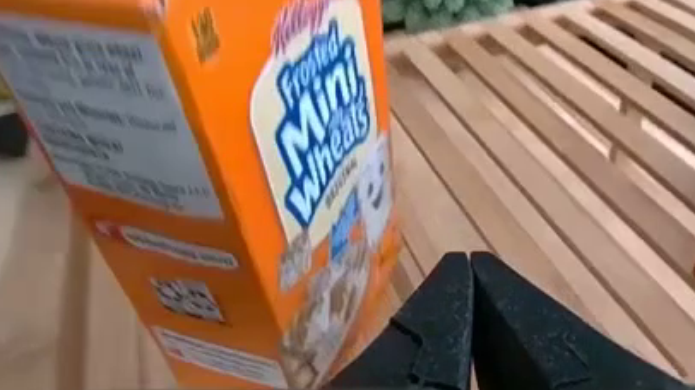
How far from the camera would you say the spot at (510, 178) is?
22.3 centimeters.
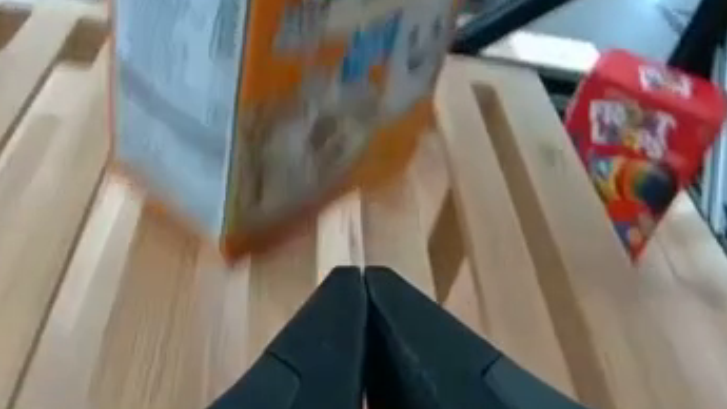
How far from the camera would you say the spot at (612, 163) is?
40.9 centimeters.
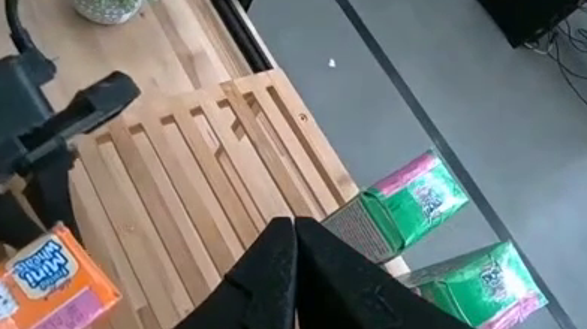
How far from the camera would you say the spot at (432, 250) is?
181.6 centimeters.
